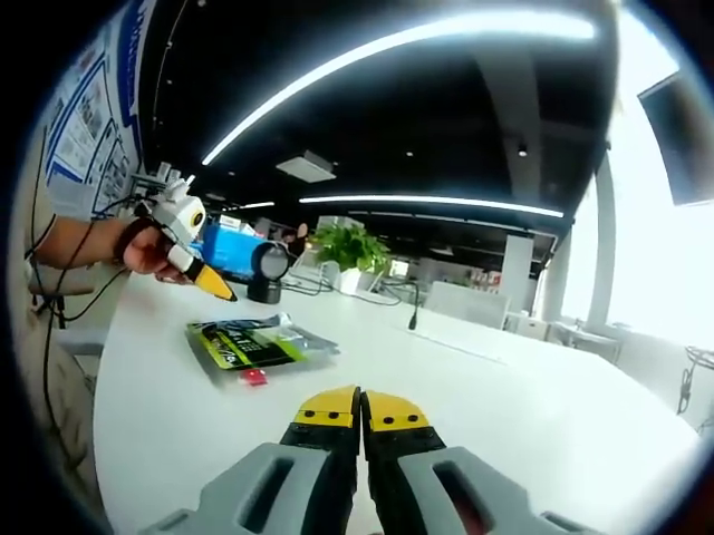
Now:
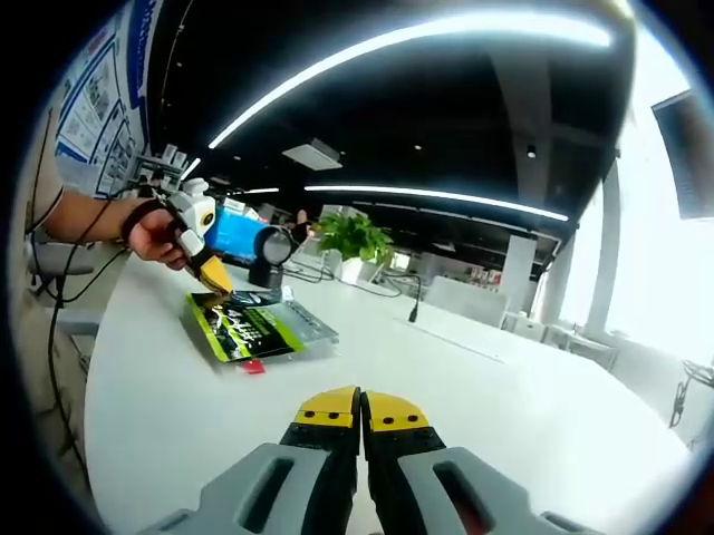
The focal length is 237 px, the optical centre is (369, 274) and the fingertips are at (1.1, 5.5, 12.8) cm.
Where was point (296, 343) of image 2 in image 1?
[296, 354]
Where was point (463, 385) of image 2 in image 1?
[463, 388]
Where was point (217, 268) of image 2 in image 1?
[214, 280]
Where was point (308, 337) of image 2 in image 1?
[308, 348]
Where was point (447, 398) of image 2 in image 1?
[446, 403]
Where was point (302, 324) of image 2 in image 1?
[302, 336]
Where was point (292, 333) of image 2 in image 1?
[292, 345]
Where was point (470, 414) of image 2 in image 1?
[469, 417]
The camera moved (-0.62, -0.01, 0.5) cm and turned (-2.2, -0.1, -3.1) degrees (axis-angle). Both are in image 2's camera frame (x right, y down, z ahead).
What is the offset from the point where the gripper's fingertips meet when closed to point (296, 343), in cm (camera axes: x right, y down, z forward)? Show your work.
Same point in image 1: (296, 354)
Lens distortion: small
Without the rotation = (296, 354) rotated by (2.2, 0.1, 3.1) degrees = (293, 340)
Shift in x = 293 - 296 = -3 px, too small to triangulate
Depth ≈ 22.9 cm
Right of the camera ≈ -7.6 cm
Down from the camera ≈ 7.2 cm
From the fingertips = (right, down, depth) - fingertips = (-7.6, 7.2, 22.9) - (1.1, 5.5, 12.8) = (-8.7, 1.7, 10.1) cm
Between the fingers? no
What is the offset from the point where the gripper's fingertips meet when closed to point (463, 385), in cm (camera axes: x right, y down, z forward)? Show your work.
Same point in image 1: (463, 388)
Lens distortion: too large to triangulate
Depth ≈ 26.7 cm
Right of the camera ≈ 12.2 cm
Down from the camera ≈ 14.4 cm
From the fingertips = (right, down, depth) - fingertips = (12.2, 14.4, 26.7) - (1.1, 5.5, 12.8) = (11.1, 8.9, 13.9) cm
Between the fingers? no
